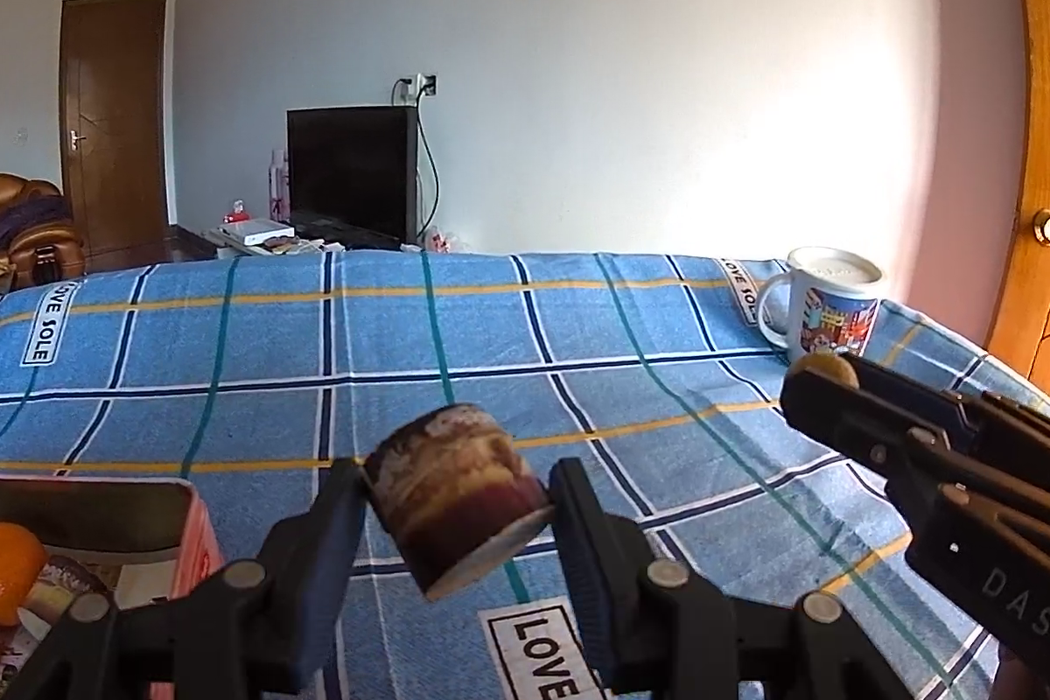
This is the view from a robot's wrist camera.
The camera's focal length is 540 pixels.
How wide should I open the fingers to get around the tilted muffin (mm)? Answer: 31mm
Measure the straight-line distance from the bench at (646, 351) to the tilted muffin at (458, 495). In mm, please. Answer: 344mm
